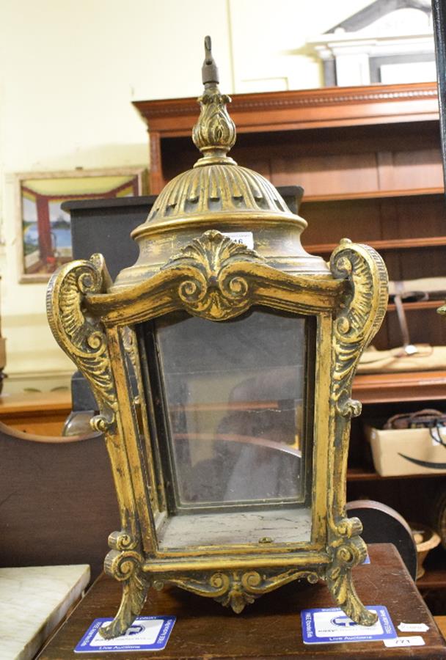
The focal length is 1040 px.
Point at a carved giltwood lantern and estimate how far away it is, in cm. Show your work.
Position in the image: (224, 386)
Endpoints: (206, 42), (237, 610)
Size in pixels = √((237 - 206)² + (610 - 42)²) = 569 px
True size ≈ 65.4 cm
Distance = focal length × true size / size in pixels = 1040 × 65.4 / 569 = 119.5 cm
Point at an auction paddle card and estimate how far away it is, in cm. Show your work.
Position in the image: (131, 637)
Endpoints: (77, 644), (171, 630)
Size in pixels = √((171 - 77)² + (644 - 630)²) = 95 px
True size ≈ 10.6 cm
Distance = focal length × true size / size in pixels = 1040 × 10.6 / 95 = 116.0 cm
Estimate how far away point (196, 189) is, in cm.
122.1
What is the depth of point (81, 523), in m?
1.475
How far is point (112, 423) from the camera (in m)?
1.191
